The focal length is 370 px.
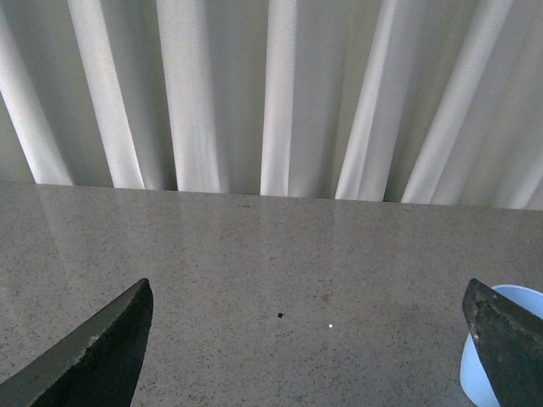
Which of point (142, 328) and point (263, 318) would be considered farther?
point (263, 318)

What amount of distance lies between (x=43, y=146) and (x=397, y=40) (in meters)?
0.591

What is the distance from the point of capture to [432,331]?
420mm

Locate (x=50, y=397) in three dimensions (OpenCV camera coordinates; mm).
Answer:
(-37, 32, 60)

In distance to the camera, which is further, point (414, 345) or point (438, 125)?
point (438, 125)

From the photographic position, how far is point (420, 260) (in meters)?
0.528

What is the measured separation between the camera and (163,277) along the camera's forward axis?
0.482m

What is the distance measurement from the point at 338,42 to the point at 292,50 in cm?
8.4

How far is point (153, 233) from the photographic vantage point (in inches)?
22.13

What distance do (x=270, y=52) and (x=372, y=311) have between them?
0.376 meters

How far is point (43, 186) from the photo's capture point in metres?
0.675

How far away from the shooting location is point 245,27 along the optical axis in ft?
1.816

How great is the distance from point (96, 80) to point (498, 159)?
66.7 cm

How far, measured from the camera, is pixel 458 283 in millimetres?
491

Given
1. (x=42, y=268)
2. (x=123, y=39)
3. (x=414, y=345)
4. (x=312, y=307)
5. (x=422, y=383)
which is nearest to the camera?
(x=422, y=383)

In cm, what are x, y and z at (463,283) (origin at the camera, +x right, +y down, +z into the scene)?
(25.5, 10.6, 49.2)

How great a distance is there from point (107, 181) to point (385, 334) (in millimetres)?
565

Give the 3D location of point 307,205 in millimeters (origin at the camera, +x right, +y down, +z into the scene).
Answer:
(63, 4, 647)

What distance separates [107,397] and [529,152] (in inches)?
28.51

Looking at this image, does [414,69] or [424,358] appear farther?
[414,69]

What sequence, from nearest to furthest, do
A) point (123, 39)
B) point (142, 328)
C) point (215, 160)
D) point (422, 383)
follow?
point (142, 328), point (422, 383), point (123, 39), point (215, 160)

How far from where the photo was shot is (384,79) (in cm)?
54.1

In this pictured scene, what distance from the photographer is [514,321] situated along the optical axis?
0.264 feet
